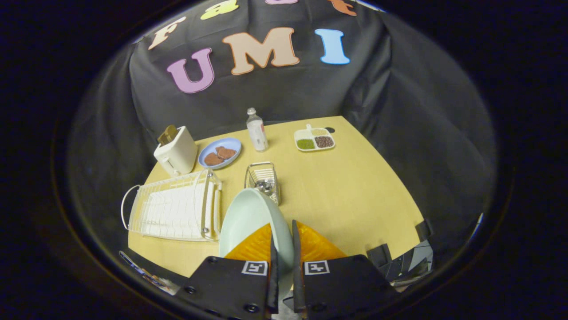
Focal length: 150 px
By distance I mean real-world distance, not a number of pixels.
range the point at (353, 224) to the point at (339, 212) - 2.2 in
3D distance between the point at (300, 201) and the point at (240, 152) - 13.6 in
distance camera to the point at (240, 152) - 22.9 in
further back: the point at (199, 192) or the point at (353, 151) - the point at (353, 151)
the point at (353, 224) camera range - 12.7 in
